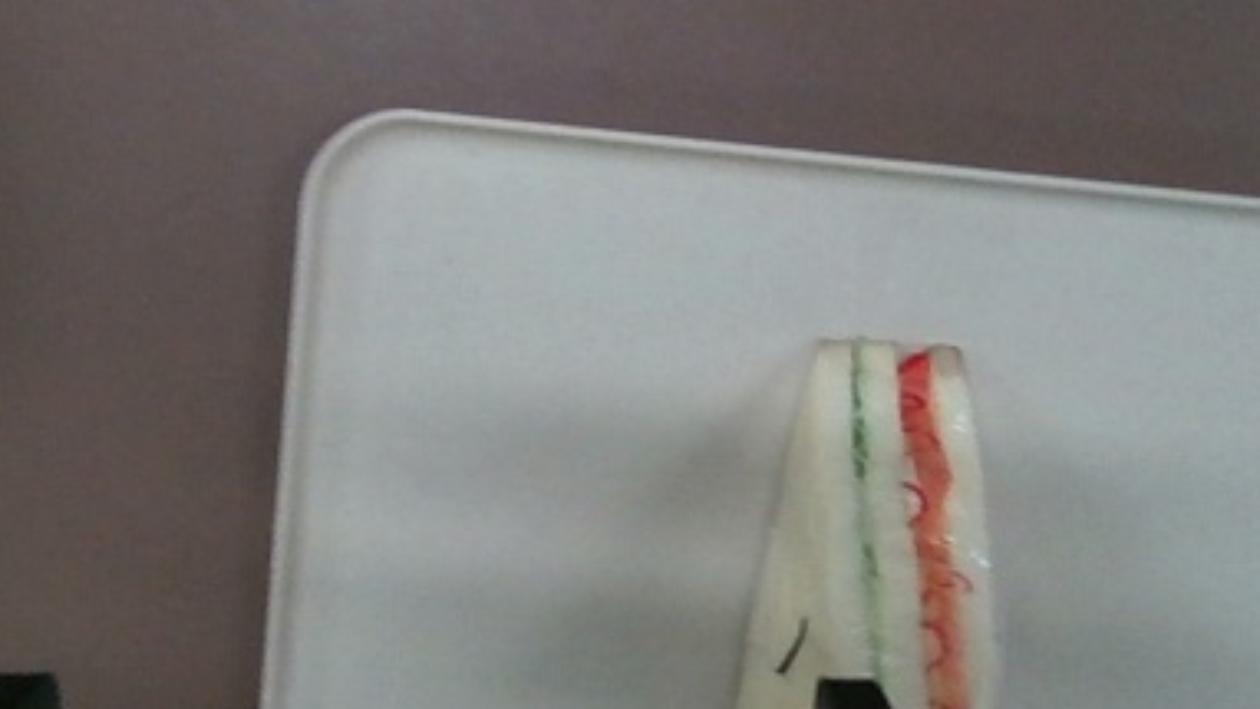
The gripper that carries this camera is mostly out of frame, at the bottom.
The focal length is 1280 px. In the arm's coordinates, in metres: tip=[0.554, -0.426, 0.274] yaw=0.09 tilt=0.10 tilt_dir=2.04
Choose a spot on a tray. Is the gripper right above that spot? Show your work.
Tray: at (539, 466)
Going straight down, the gripper lands at: (533, 383)
Error right in the image ≈ 0.001 m
Error up in the image ≈ -0.028 m
Image right, in the arm's axes = (cos(yaw), sin(yaw)) = (cos(0.09), sin(0.09)) = (0.996, 0.090)
Image up, in the arm's axes = (-sin(yaw), cos(yaw)) = (-0.090, 0.996)
Move = error right × image right + error up × image up = 0.001 × (0.996, 0.090) + (-0.028) × (-0.090, 0.996) = (0.004, -0.028) m
Target = tip + move = (0.554, -0.426) + (0.004, -0.028) = (0.558, -0.454) m
Distance to move = √(0.004² + (-0.028)²) = 0.028 m
Lined up (within 0.02 m)? 0.028 ≥ 0.02, so no
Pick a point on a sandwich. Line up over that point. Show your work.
Sandwich: at (882, 549)
Going straight down, the gripper lands at: (533, 383)
Error right in the image ≈ 0.105 m
Error up in the image ≈ -0.043 m
Image right, in the arm's axes = (cos(yaw), sin(yaw)) = (cos(0.09), sin(0.09)) = (0.996, 0.090)
Image up, in the arm's axes = (-sin(yaw), cos(yaw)) = (-0.090, 0.996)
Move = error right × image right + error up × image up = 0.105 × (0.996, 0.090) + (-0.043) × (-0.090, 0.996) = (0.108, -0.033) m
Target = tip + move = (0.554, -0.426) + (0.108, -0.033) = (0.662, -0.459) m
Distance to move = √(0.108² + (-0.033)²) = 0.113 m
Lined up before moving (within 0.02 m)? 0.113 ≥ 0.02, so no
